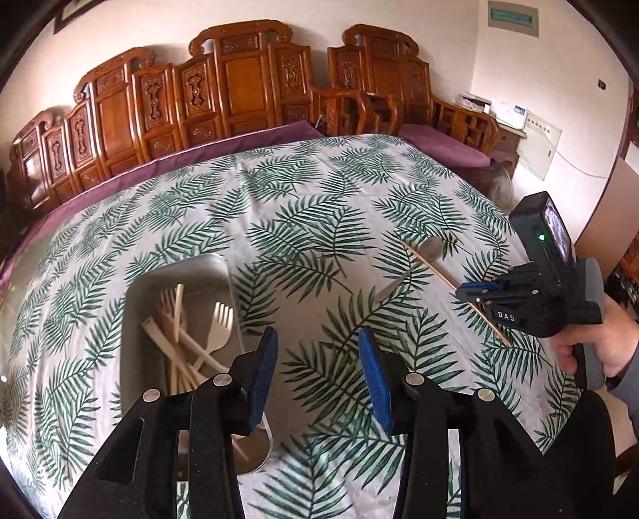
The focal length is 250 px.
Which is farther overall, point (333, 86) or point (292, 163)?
point (333, 86)

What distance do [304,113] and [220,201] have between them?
987 mm

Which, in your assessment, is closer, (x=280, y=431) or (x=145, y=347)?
(x=280, y=431)

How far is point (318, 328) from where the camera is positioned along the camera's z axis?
248 millimetres

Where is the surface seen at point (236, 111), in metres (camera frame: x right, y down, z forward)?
(-0.411, -0.791, 0.980)

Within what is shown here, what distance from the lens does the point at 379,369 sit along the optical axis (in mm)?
88

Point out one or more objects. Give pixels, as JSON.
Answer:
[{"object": "green wall plaque", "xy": [512, 18]}]

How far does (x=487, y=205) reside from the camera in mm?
434

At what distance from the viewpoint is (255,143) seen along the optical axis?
36.06 inches

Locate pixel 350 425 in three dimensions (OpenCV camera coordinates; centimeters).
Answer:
(2.7, 13.2, 18.1)

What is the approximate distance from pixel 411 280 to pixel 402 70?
1.513m

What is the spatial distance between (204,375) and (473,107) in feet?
6.452

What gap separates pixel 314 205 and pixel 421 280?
20.9cm

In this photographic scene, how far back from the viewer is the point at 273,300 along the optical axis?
269 millimetres

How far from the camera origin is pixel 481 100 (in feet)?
3.839

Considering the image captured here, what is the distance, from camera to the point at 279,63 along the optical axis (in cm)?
89.5

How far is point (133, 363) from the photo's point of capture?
170 mm

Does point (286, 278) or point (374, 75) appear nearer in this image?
point (286, 278)
